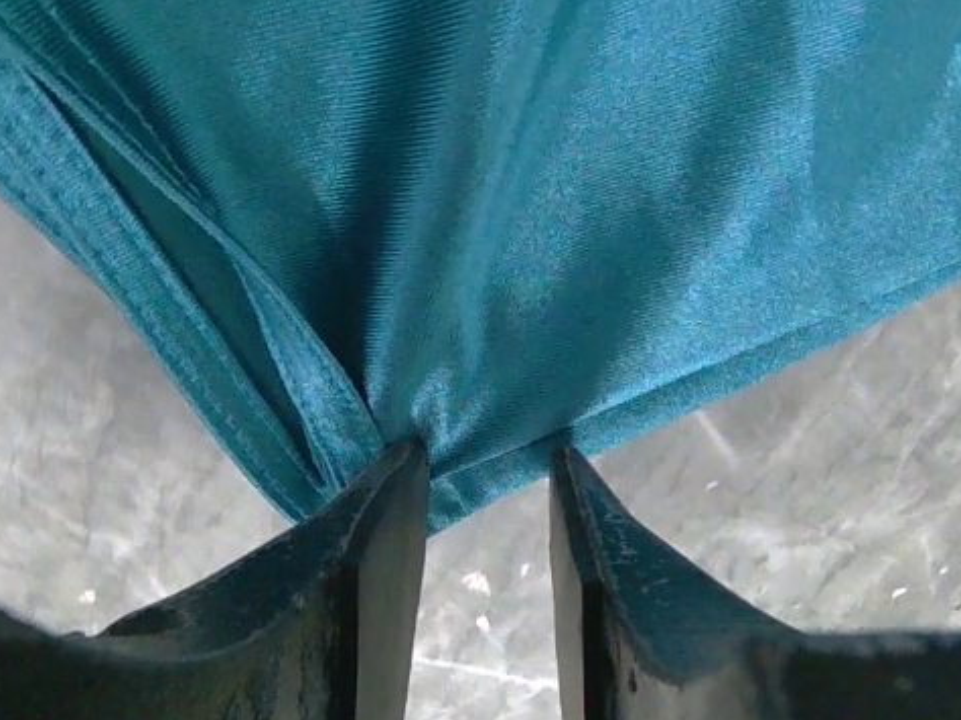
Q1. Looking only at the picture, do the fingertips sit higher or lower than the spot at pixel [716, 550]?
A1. higher

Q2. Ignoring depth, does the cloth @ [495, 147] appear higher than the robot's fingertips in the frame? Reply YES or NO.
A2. YES

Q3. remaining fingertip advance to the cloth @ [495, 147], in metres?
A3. 0.018

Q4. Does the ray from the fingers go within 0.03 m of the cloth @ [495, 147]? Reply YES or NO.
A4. NO

